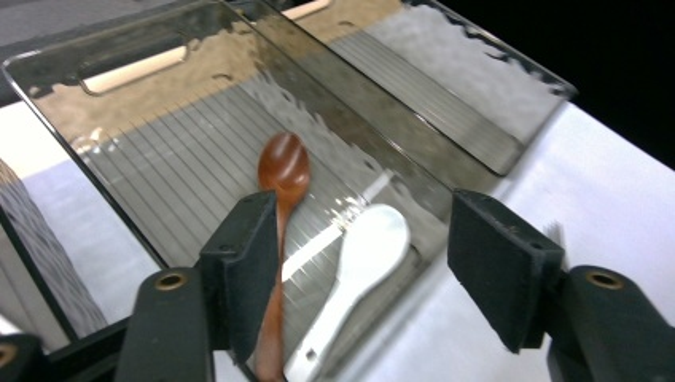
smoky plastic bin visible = True.
